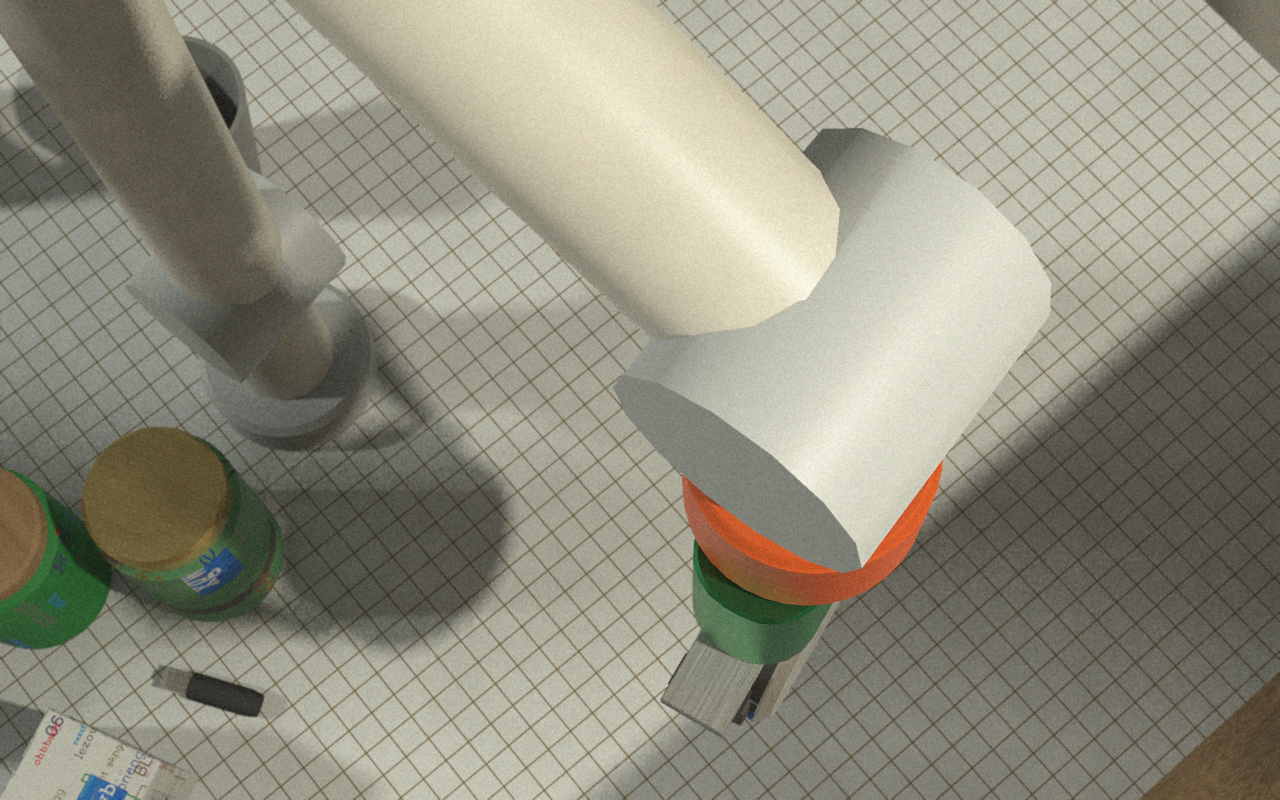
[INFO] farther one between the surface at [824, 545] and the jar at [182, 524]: The jar at [182, 524].
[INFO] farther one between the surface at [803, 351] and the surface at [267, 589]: The surface at [267, 589].
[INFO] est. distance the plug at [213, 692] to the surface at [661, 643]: 23.5 centimetres.
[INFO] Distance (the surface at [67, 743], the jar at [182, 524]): 12.8 centimetres.
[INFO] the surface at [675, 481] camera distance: 99.5 centimetres.
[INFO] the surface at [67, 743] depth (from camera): 87.8 centimetres.
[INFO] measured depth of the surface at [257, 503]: 92.1 centimetres.
